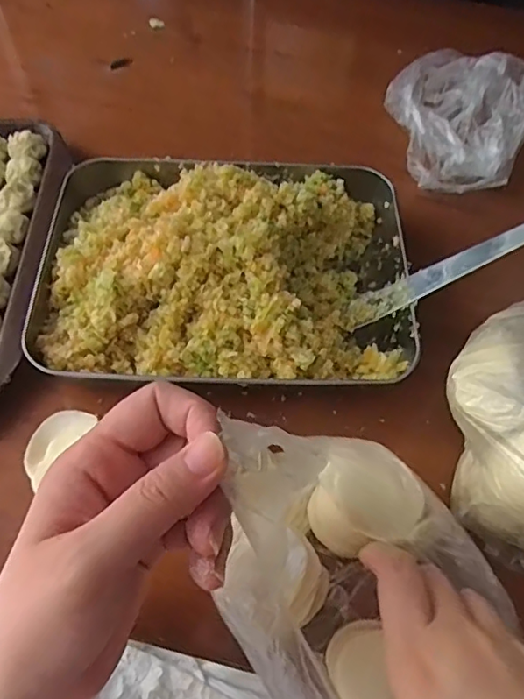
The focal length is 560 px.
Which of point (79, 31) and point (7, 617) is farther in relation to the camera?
point (79, 31)

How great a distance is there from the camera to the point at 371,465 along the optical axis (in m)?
0.309

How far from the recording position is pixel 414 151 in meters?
0.486

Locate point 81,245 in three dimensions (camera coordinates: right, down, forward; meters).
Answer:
(-0.125, -0.072, 0.387)

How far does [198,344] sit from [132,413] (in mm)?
137

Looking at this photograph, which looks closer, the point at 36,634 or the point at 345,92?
the point at 36,634

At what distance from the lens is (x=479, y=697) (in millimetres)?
204

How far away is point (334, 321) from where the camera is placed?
0.393 metres

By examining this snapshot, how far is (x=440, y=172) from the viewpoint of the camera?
0.498 meters

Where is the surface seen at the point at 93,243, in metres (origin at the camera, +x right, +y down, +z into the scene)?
(-0.116, -0.073, 0.383)

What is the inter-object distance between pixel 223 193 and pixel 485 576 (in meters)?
0.286

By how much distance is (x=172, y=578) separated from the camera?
348mm

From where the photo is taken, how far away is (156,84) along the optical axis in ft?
2.729

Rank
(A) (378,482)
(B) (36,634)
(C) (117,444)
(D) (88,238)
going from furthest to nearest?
1. (D) (88,238)
2. (A) (378,482)
3. (C) (117,444)
4. (B) (36,634)

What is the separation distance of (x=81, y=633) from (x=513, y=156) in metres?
0.503

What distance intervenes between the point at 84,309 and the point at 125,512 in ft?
0.672

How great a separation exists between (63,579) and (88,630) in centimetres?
2.1

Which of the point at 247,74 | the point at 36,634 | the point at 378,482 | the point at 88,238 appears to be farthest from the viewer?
the point at 247,74

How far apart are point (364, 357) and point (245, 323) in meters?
0.087

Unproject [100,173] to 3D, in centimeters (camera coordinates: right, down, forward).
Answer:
(-13.1, -14.3, 45.3)

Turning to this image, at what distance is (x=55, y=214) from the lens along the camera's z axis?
1.347 ft

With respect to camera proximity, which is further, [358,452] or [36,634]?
[358,452]

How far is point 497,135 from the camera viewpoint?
1.618ft
